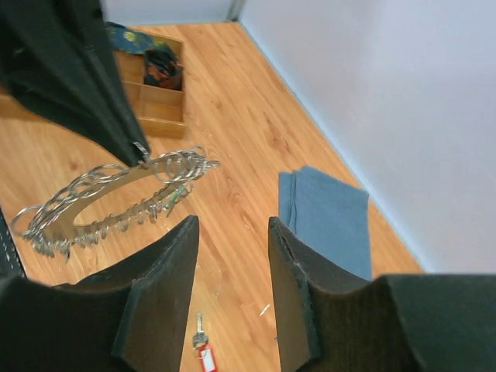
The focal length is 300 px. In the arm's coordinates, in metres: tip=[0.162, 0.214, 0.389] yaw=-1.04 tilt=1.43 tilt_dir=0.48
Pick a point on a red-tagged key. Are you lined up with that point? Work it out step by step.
Red-tagged key: at (205, 353)
Spot straight below the gripper: (144, 320)
Offset right in the image ≈ 0.097 m
Offset up in the image ≈ -0.040 m
Image right, in the arm's axes = (cos(yaw), sin(yaw)) = (cos(-1.04), sin(-1.04)) = (0.506, -0.862)
Image up, in the arm's axes = (-sin(yaw), cos(yaw)) = (0.862, 0.506)
Move = offset right × image right + offset up × image up = 0.097 × (0.506, -0.862) + (-0.040) × (0.862, 0.506) = (0.015, -0.104) m
Target = tip + move = (0.162, 0.214) + (0.015, -0.104) = (0.177, 0.110) m
Length of the move = √(0.015² + (-0.104)²) = 0.105 m
Lined up (within 0.02 m)? 0.105 ≥ 0.02, so no
